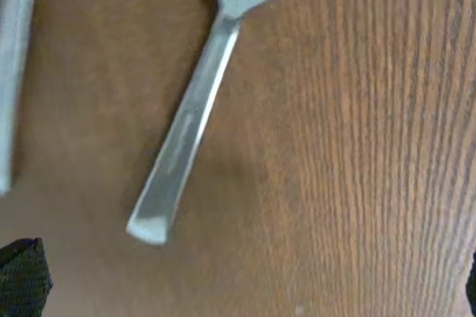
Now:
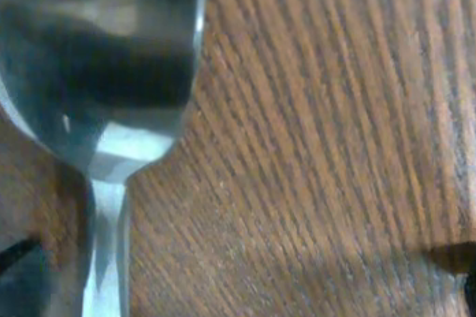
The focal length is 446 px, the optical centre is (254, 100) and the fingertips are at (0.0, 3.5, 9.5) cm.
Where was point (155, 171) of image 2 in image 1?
[252, 20]
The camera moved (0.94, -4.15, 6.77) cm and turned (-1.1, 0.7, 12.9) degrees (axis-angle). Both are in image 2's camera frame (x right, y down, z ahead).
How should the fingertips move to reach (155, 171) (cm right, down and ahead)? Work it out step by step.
Same point in image 1: (252, 20)
Lens distortion: small
Corrected for the turn = (252, 20) rotated by (1.1, -0.7, -12.9) degrees = (228, 14)
Shift in y = 14 - 171 = -157 px
Pixels from centre = 14 - 100 = -86 px
Depth = (focal length * move down - pixels from centre * move ahead) / shift = (446 * (-4.15) - (-86) * 6.77) / (-157) = (-1850.9 - (-582.22)) / (-157) = -1268.68 / (-157) = 8.1 cm
Right of the camera = (x - centre x) * depth / focal length = (155 - 254) * 8.1 / 446 = -1.8 cm
Down from the camera = (y - centre y) * depth / focal length = (171 - 100) * 8.1 / 446 = 1.3 cm
Offset = (right, down, depth) - fingertips = (-1.8, 1.3, 8.1) - (0.0, 3.5, 9.5) = (-1.8, -2.2, -1.4) cm
Between the fingers? no
